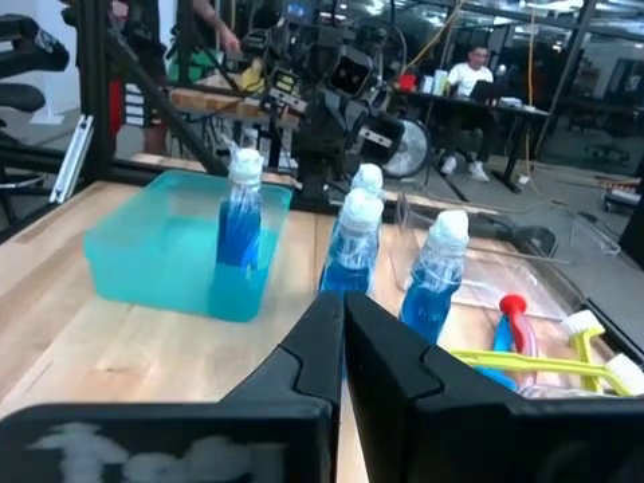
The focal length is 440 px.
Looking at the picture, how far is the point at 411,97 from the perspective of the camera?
4046 mm

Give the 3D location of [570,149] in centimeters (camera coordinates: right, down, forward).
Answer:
(250.2, -92.5, 444.7)

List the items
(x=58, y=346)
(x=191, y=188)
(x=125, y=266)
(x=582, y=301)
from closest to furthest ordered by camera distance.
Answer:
(x=58, y=346) → (x=125, y=266) → (x=582, y=301) → (x=191, y=188)

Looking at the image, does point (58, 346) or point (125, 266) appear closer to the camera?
point (58, 346)

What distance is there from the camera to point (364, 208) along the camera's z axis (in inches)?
13.61

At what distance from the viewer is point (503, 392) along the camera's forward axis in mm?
62

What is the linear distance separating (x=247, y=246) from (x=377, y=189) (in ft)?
0.455

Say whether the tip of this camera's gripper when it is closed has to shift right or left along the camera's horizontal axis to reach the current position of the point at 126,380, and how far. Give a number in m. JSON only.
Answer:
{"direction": "left", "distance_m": 0.168}

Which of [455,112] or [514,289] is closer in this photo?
[514,289]

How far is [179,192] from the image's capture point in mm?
641

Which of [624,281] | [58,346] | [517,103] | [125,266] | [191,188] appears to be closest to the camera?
[58,346]

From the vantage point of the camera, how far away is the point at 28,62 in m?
0.825

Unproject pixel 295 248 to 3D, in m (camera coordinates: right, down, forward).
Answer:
(-0.038, 0.010, 0.621)

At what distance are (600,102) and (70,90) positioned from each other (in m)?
4.839

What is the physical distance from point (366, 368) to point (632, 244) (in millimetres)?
4006

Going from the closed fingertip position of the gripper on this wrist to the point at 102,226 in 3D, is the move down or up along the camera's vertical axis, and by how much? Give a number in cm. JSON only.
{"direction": "up", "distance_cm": 3.4}

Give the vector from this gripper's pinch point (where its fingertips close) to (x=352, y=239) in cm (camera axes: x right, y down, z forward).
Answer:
(1.6, -2.0, 24.0)

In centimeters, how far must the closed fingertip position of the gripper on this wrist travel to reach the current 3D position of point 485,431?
6.6

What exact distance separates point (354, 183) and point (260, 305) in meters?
0.169

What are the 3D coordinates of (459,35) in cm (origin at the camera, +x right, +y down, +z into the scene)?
(122.5, -183.8, 392.0)

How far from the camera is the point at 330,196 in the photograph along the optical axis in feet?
2.480

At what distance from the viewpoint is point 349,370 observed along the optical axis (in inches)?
3.78

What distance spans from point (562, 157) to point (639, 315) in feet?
8.118

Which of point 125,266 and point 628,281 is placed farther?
point 628,281

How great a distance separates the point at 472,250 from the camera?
71.5 cm

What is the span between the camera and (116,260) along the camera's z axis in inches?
16.58

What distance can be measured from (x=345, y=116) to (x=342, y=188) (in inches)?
9.70
